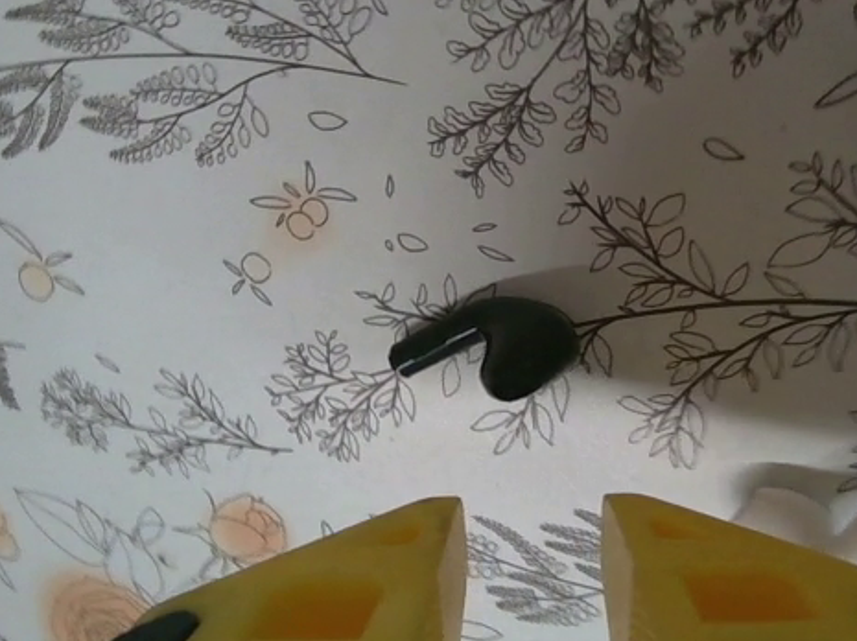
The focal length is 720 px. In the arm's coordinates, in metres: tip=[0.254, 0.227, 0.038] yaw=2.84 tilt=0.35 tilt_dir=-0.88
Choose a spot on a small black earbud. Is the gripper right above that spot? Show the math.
Small black earbud: at (529, 337)
Going straight down, the gripper lands at: (579, 432)
Error right in the picture ≈ -0.006 m
Error up in the picture ≈ 0.019 m
Picture right, in the arm's axes = (cos(yaw), sin(yaw)) = (cos(2.84), sin(2.84)) = (-0.955, 0.297)
Picture up, in the arm's axes = (-sin(yaw), cos(yaw)) = (-0.297, -0.955)
Move = error right * picture right + error up * picture up = -0.006 * (-0.955, 0.297) + 0.019 * (-0.297, -0.955) = (0.000, -0.020) m
Target = tip + move = (0.254, 0.227) + (0.000, -0.020) = (0.254, 0.207) m
Distance to move = sqrt(0.000^2 + (-0.020)^2) = 0.02000 m
Lined up (within 0.02 m)? 0.02000 >= 0.02, so no
